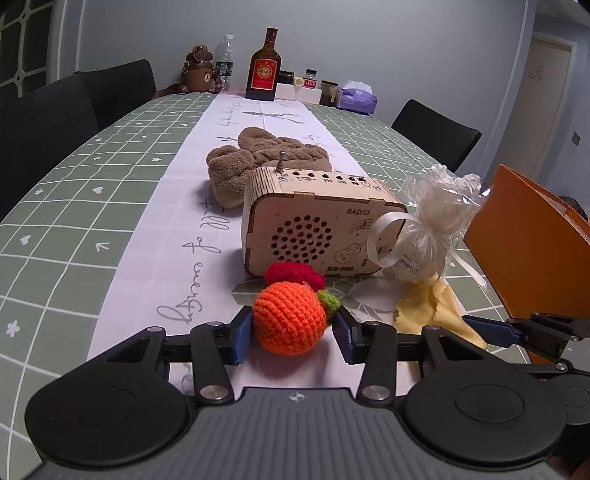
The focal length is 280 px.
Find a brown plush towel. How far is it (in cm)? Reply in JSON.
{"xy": [230, 164], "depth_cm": 24.2}
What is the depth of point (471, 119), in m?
1.098
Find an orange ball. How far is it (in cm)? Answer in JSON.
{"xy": [287, 312], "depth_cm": 12.8}
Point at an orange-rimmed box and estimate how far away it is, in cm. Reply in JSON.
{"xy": [529, 242], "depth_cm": 20.5}
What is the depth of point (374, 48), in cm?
85.7
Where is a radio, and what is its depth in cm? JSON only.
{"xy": [310, 217], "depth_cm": 17.4}
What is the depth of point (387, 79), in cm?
95.1
